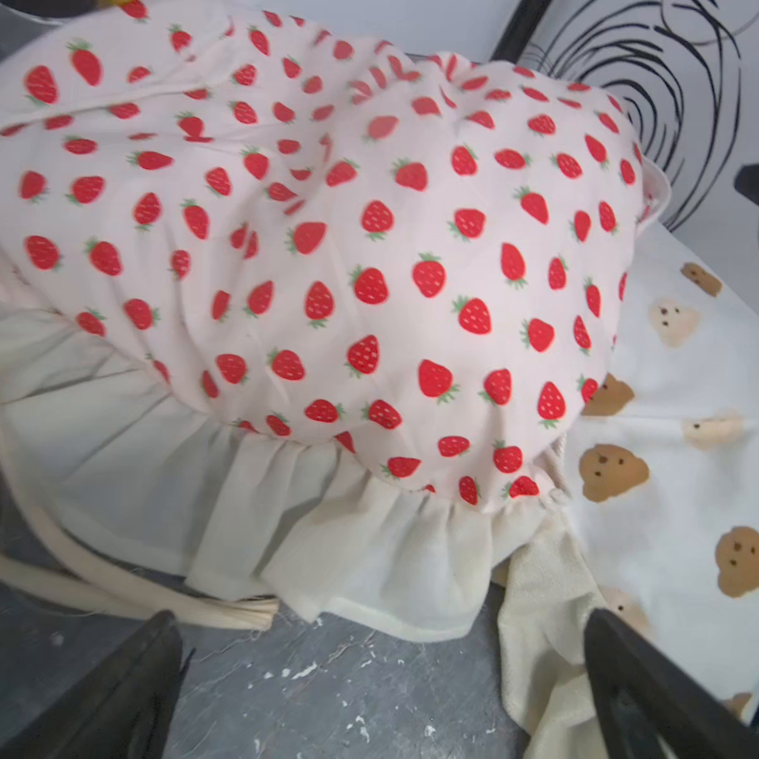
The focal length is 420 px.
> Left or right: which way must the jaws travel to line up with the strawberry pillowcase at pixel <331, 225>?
Left.
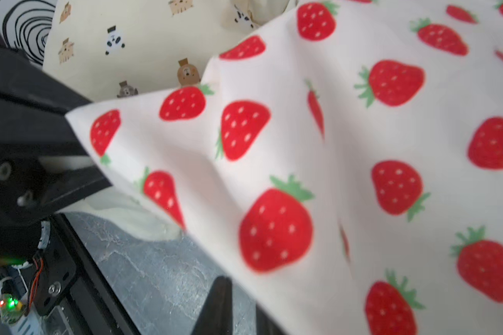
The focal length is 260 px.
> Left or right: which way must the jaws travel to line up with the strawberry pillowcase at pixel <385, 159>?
Right.
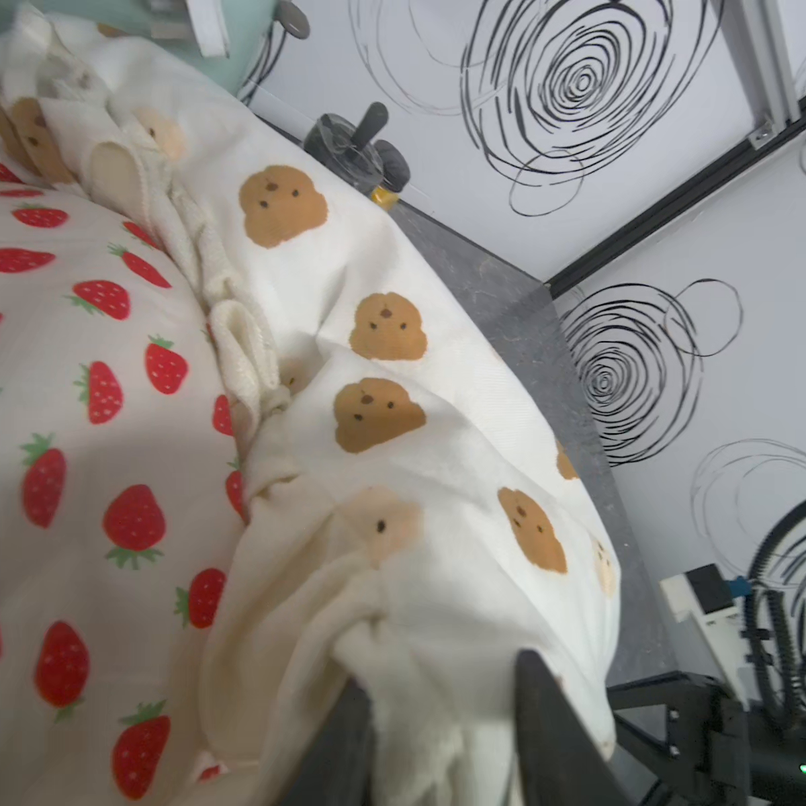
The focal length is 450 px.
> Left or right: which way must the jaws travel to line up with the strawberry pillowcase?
Left.
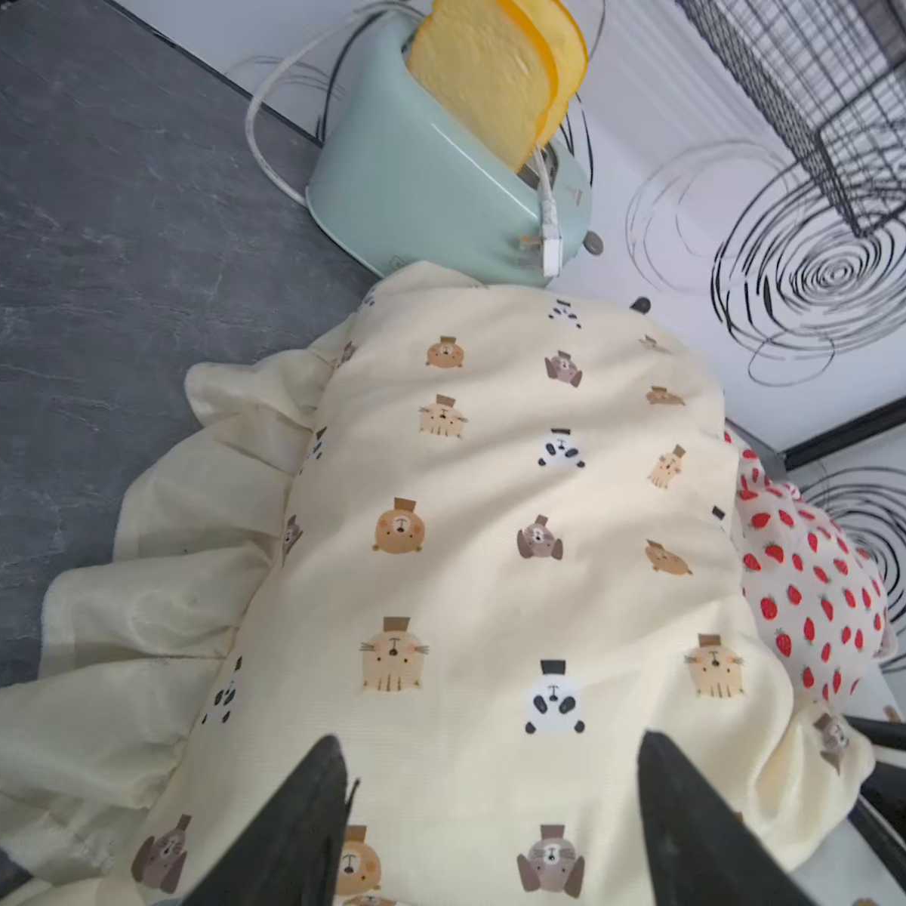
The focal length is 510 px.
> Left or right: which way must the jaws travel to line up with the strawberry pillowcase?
Right.
